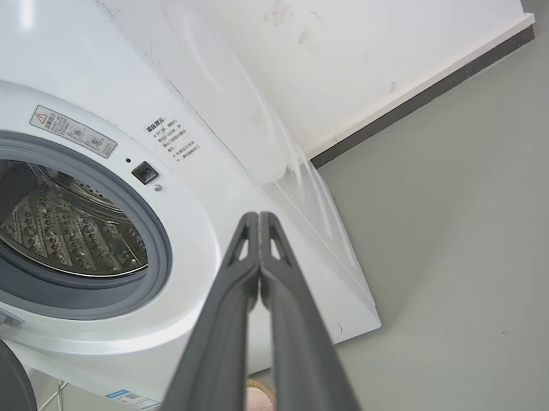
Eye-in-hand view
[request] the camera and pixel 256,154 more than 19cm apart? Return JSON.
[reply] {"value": true}
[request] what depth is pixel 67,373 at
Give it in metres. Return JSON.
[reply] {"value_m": 0.566}
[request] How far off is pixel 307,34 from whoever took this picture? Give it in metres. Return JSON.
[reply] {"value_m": 0.791}
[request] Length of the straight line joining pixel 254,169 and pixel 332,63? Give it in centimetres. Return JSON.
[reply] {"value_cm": 62.7}
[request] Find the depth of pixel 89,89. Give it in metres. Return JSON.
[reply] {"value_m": 0.256}
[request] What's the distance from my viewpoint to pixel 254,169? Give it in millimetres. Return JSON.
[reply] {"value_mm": 351}
